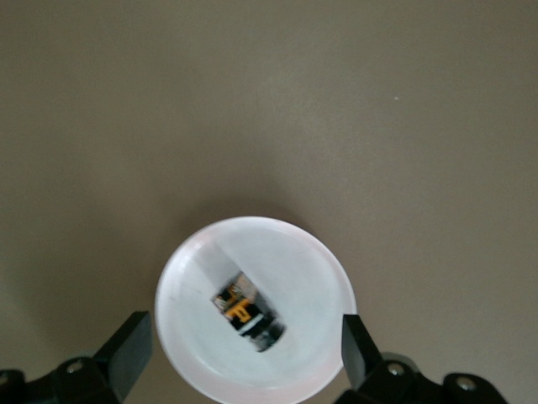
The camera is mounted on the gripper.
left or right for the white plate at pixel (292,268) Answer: right
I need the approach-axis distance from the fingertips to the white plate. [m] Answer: about 0.138 metres
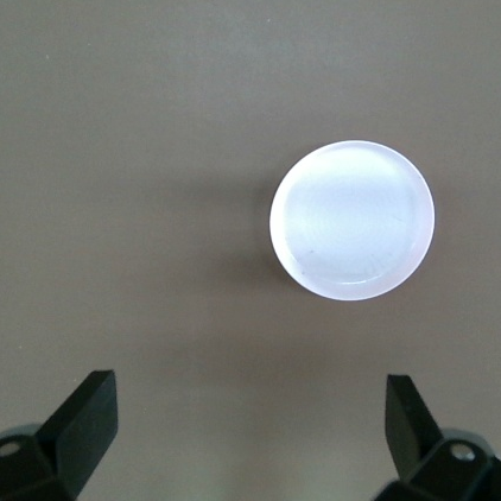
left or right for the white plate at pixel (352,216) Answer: right
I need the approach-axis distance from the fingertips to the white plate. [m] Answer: about 0.367 metres
